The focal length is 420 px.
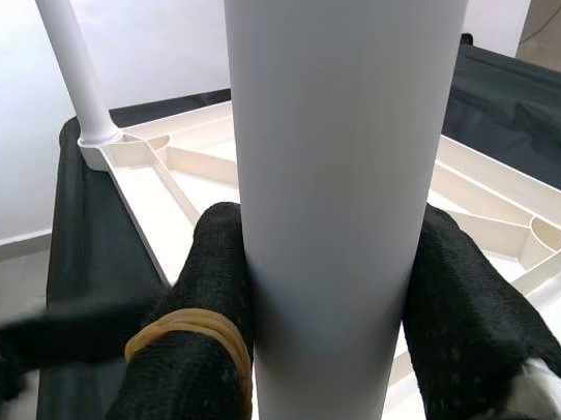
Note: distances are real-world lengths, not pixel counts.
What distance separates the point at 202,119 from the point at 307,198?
0.487 metres

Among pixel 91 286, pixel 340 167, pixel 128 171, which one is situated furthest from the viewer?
pixel 128 171

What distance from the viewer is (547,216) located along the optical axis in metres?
0.363

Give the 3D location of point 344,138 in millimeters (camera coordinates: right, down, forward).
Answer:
(9, -10, 57)

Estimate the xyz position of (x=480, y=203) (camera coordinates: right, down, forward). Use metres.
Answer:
(0.180, -0.006, 0.379)

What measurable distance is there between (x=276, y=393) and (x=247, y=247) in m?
0.035

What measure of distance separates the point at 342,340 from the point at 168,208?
34.9 cm

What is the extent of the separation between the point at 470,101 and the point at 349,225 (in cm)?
61.7

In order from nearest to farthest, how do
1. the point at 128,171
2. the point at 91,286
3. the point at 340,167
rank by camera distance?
the point at 340,167
the point at 91,286
the point at 128,171

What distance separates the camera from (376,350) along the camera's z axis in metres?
0.081

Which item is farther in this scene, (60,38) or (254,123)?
(60,38)

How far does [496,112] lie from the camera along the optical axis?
0.565m

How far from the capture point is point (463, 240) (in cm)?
7.6

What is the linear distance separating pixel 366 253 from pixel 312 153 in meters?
0.018

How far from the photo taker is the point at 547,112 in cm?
54.7

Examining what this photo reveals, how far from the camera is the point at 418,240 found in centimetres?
7.8

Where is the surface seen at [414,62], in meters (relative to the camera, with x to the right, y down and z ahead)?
(0.017, -0.019, 0.055)

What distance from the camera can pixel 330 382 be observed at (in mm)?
82

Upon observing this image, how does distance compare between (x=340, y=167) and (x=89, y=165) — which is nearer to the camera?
(x=340, y=167)

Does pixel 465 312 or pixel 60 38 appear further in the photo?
pixel 60 38

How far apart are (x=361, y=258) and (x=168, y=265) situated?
0.291 meters

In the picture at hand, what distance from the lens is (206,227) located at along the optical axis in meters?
0.082

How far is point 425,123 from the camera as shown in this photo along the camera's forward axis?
6.0cm
